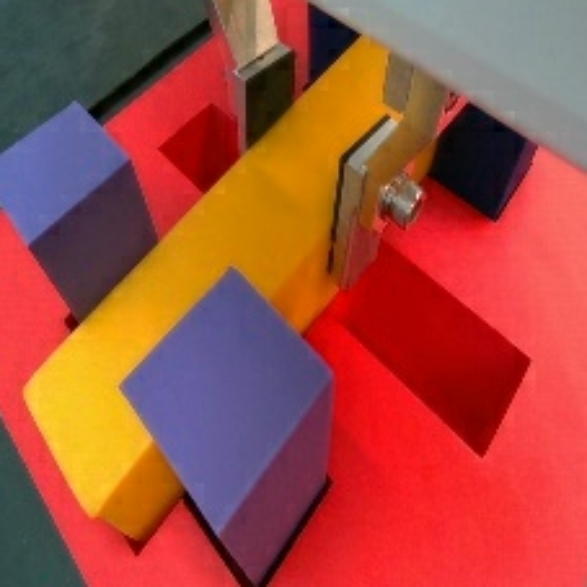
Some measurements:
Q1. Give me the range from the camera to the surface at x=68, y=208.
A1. 99 millimeters

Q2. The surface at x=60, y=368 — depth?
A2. 107 millimeters

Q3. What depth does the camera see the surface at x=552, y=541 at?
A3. 114 millimeters

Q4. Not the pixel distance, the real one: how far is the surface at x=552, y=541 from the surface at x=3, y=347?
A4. 186 millimeters

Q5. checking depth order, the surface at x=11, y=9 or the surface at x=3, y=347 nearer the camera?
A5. the surface at x=3, y=347

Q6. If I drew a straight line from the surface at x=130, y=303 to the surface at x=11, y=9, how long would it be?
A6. 242 millimeters

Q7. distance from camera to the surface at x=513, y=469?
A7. 123 millimeters

